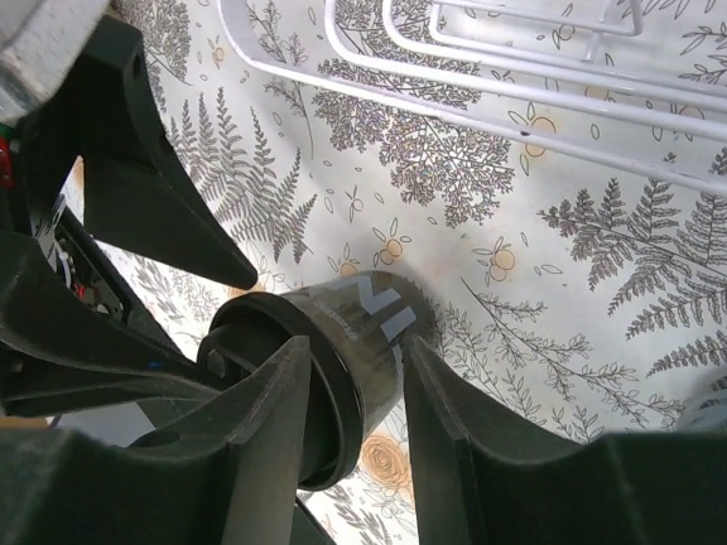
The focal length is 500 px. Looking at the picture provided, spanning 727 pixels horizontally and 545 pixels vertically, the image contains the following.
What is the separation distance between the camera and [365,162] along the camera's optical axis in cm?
26.5

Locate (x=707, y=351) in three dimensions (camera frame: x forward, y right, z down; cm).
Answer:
(19.5, 13.7, 3.1)

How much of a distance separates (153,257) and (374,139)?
0.123 metres

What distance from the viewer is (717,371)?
0.641 feet

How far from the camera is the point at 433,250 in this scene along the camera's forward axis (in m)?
0.255

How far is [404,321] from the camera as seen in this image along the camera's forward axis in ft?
0.796

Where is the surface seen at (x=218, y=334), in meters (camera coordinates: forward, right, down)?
(0.200, -0.059, 0.025)

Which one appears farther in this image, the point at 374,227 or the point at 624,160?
the point at 374,227

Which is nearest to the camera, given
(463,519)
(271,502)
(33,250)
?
(463,519)

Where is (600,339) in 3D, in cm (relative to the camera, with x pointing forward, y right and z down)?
(21.9, 10.5, 3.0)

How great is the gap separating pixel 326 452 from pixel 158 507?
15.0 cm

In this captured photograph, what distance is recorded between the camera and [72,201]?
47.0 cm

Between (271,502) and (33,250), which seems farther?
(33,250)

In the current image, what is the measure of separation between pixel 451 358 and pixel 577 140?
0.414 ft

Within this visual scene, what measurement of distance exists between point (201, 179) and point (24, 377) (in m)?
0.211

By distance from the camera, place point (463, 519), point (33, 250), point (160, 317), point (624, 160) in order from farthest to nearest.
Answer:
point (160, 317) > point (624, 160) > point (33, 250) > point (463, 519)

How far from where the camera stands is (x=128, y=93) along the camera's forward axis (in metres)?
0.153

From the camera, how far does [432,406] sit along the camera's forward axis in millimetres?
91

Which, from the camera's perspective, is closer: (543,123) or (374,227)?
(543,123)

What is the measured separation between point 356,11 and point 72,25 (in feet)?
0.594

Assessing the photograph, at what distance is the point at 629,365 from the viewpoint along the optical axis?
0.214 metres

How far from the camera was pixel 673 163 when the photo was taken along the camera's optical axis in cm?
18.5

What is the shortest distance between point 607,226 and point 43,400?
22.7 cm
